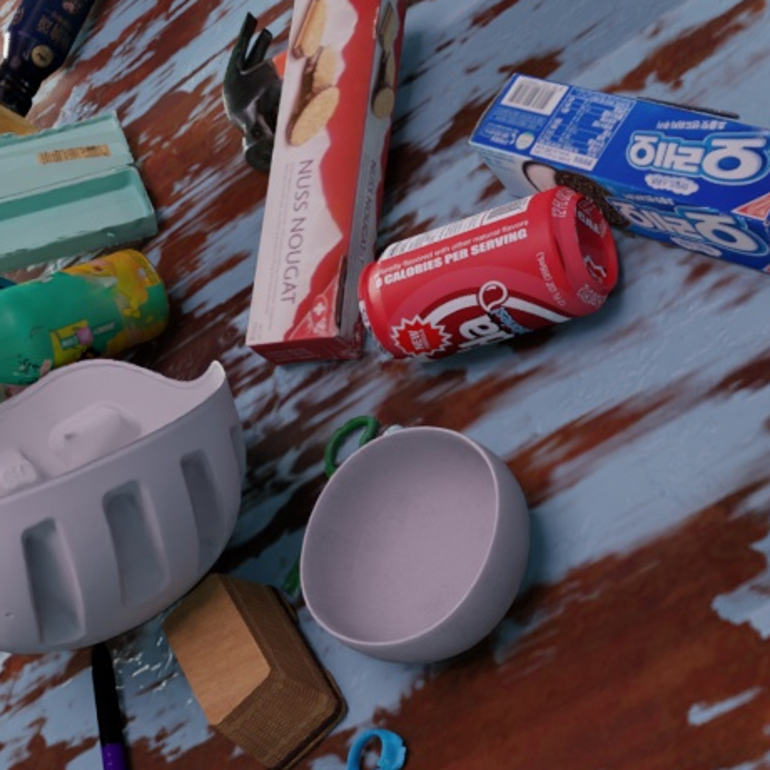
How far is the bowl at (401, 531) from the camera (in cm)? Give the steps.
Edges: (416, 427), (416, 665)
Actual size across the line of sight ≈ 13.3 cm
Size in pixels = 665 - 427 = 238 px
Focal length ≈ 1530 px
Depth = focal length · actual size / size in pixels = 1530 · 13.3 / 238 = 85.5 cm
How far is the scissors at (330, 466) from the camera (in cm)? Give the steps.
Edges: (377, 418), (280, 588)
Actual size across the line of sight ≈ 12.0 cm
Size in pixels = √((377 - 280)² + (588 - 418)²) = 196 px
Depth = focal length · actual size / size in pixels = 1530 · 12.0 / 196 = 93.7 cm
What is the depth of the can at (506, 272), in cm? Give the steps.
Edges: (363, 321), (614, 237)
Actual size across the line of sight ≈ 15.6 cm
Size in pixels = √((614 - 363)² + (321 - 237)²) = 265 px
Depth = focal length · actual size / size in pixels = 1530 · 15.6 / 265 = 90.1 cm
